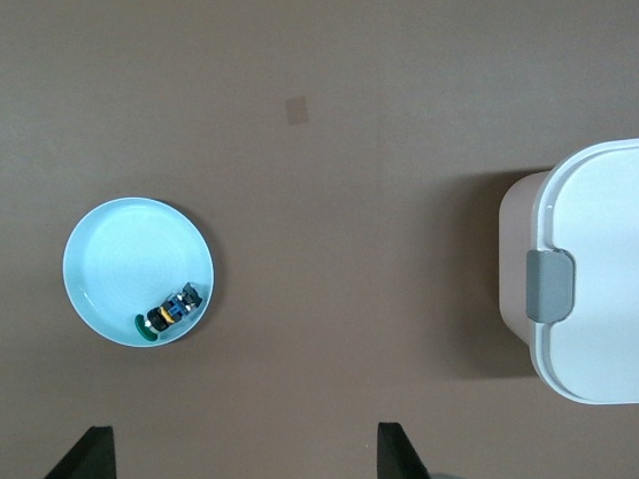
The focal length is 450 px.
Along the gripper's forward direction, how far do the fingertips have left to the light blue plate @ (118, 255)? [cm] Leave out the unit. 39.2
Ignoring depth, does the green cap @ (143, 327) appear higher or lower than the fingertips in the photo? higher
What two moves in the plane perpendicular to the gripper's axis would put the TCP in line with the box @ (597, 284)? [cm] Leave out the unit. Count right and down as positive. (+28.6, -2.7)
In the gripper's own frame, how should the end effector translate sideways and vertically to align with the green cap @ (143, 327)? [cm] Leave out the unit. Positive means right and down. (-15.1, +4.5)
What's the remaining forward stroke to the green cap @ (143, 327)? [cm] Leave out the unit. 36.7
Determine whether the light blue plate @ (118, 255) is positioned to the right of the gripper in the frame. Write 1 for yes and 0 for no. 0
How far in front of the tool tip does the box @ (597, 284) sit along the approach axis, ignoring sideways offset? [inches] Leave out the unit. 8.7
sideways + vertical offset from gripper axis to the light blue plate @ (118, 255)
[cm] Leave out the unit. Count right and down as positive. (-18.6, -4.1)
